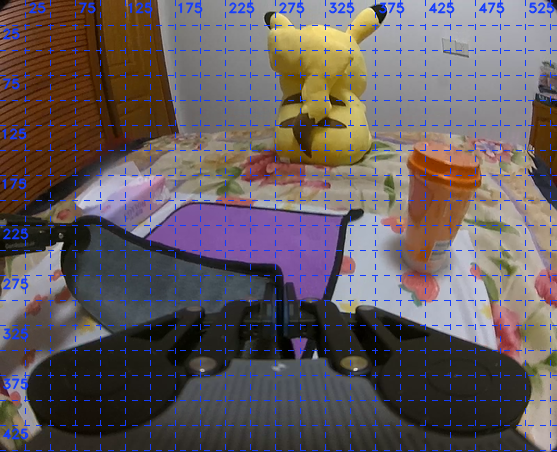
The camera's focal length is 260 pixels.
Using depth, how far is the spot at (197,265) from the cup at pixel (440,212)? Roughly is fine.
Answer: 22cm.
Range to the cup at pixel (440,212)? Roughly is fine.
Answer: 21cm.
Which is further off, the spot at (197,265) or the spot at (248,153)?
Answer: The spot at (248,153).
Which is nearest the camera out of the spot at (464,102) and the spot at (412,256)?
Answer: The spot at (412,256).
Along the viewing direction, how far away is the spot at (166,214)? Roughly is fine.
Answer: 43cm.
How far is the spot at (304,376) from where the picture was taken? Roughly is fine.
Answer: 5cm.
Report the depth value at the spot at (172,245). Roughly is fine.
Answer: 34cm.
